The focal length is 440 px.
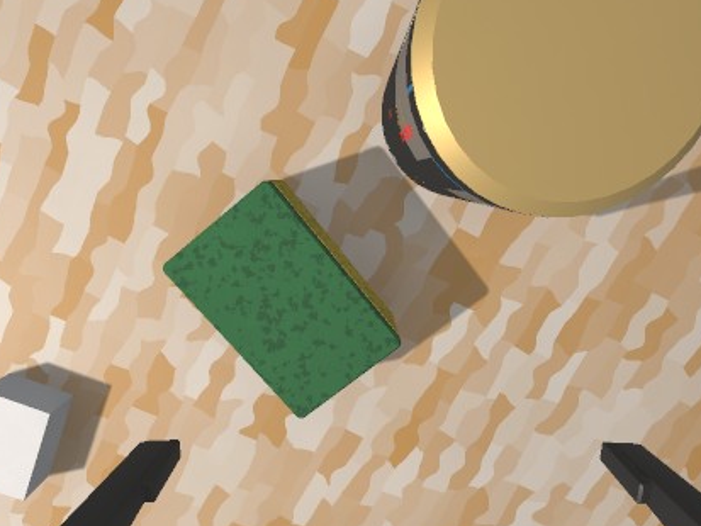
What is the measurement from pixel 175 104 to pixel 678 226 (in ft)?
0.807

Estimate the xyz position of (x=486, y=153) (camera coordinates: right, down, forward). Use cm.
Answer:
(3.1, -2.5, 10.2)

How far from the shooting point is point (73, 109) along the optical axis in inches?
8.11

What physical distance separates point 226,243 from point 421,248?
93 mm

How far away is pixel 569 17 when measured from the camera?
97mm

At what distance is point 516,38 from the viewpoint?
0.098 metres

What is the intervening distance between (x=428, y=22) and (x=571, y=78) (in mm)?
34

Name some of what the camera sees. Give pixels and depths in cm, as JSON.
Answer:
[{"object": "can", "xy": [559, 73], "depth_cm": 9.9}, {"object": "sponge", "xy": [286, 297], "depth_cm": 18.3}, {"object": "block", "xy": [14, 435], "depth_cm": 21.7}]

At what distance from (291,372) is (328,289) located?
4.0 centimetres

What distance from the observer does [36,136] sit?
8.20 inches

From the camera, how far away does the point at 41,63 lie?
0.202 m

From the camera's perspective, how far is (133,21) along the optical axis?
0.199 metres

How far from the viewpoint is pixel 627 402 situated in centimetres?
23.4

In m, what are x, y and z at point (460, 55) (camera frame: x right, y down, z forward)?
(0.024, -0.045, 0.098)

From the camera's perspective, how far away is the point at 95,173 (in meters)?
0.212
